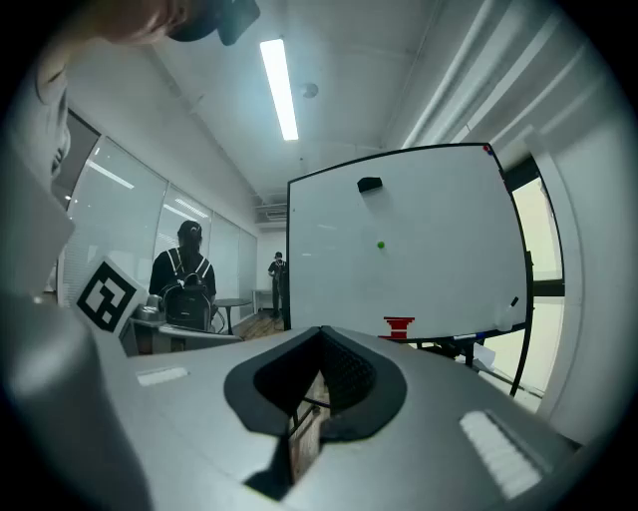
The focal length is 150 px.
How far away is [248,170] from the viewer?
3.002m

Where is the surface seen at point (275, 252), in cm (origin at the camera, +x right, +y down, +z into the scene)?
(-141.9, -3.8, 462.1)

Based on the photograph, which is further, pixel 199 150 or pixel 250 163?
pixel 250 163

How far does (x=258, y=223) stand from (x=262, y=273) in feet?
5.283

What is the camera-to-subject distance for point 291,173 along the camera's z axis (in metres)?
3.248

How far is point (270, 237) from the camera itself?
475.2 cm

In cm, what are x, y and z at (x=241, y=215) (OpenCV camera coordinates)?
(-203.6, -98.4, 356.1)

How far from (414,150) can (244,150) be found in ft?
9.824

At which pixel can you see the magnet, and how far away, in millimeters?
[380, 245], 651 millimeters

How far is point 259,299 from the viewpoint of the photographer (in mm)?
4405

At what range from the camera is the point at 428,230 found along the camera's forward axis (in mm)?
566

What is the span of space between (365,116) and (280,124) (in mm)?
1264

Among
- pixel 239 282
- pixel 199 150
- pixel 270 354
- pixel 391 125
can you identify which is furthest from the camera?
pixel 239 282

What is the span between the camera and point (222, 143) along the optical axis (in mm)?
2099

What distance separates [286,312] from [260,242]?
442.6 cm

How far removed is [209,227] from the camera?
2.578 meters

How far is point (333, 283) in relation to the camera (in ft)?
2.377

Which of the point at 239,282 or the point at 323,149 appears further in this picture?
the point at 239,282
